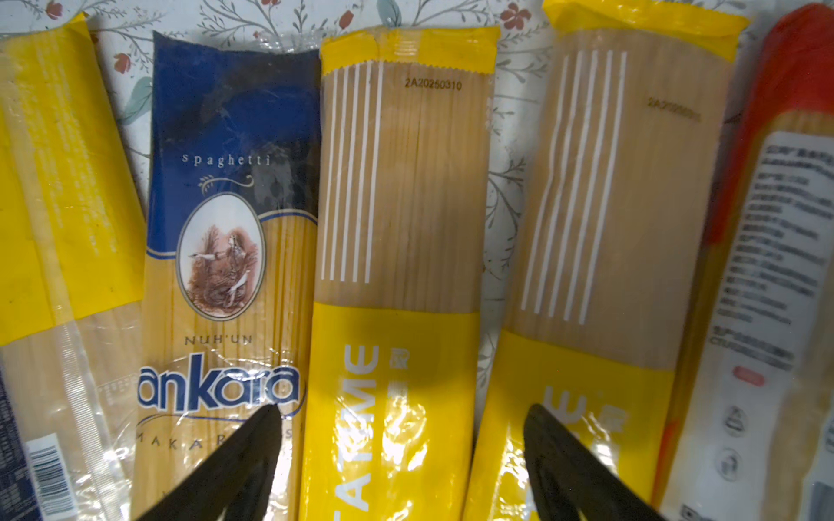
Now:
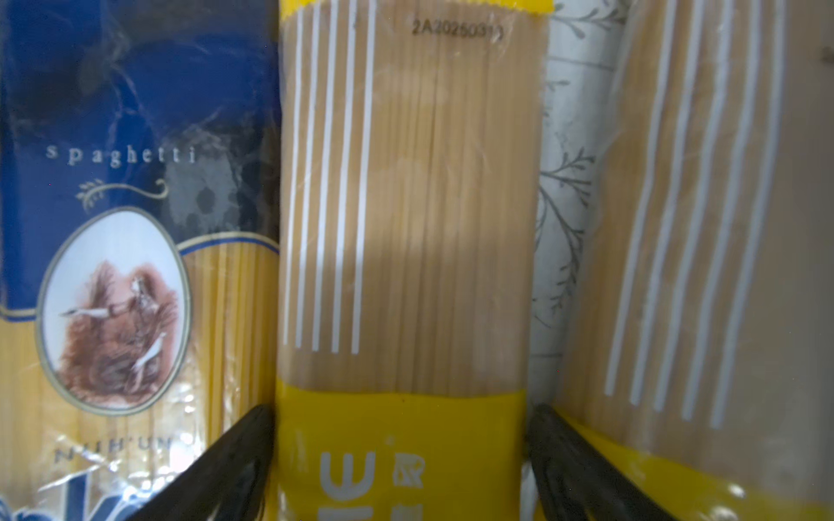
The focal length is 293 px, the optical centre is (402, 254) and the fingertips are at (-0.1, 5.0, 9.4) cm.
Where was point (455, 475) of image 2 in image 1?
[429, 361]
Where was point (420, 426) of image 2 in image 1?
[407, 329]
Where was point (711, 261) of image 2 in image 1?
[581, 227]
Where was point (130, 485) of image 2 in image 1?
[225, 364]
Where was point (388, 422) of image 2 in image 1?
[387, 326]
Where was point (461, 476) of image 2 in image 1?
[433, 362]
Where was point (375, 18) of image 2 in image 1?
[382, 77]
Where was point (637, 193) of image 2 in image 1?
[543, 185]
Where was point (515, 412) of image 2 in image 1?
[470, 326]
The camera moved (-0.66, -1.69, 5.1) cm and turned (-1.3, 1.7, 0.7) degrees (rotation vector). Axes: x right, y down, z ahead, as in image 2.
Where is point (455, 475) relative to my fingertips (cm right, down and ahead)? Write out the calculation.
In image 1: (429, 361)
Lens distortion: small
With the camera's turn undone = (429, 361) rotated by (1.3, -1.7, -0.7) degrees = (421, 353)
Parallax in y = 353 − 475 = -122 px
Pixels from centre = 353 − 254 = 99 px
Depth = (focal length × move down − pixels from centre × move ahead) / parallax = (293 × (-1.69) − 99 × 5.1) / (-122) = (-495.17 − 504.9) / (-122) = -1000.07 / (-122) = 8.2 cm
Right of the camera ≈ 1.5 cm
Down from the camera ≈ 5.8 cm
Offset = (right, down, depth) − fingertips = (1.5, 5.8, 8.2) − (-0.1, 5.0, 9.4) = (1.6, 0.8, -1.2) cm
Between the fingers? yes
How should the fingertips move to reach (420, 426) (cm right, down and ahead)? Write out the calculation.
In image 1: (407, 329)
Lens distortion: small
With the camera's turn undone = (407, 329) rotated by (1.3, -1.7, -0.7) degrees = (399, 322)
Parallax in y = 322 − 426 = -104 px
Pixels from centre = 322 − 254 = 68 px
Depth = (focal length × move down − pixels from centre × move ahead) / parallax = (293 × (-1.69) − 68 × 5.1) / (-104) = (-495.17 − 346.8) / (-104) = -841.97 / (-104) = 8.1 cm
Right of the camera ≈ 0.5 cm
Down from the camera ≈ 4.5 cm
Offset = (right, down, depth) − fingertips = (0.5, 4.5, 8.1) − (-0.1, 5.0, 9.4) = (0.6, -0.5, -1.3) cm
Between the fingers? maybe
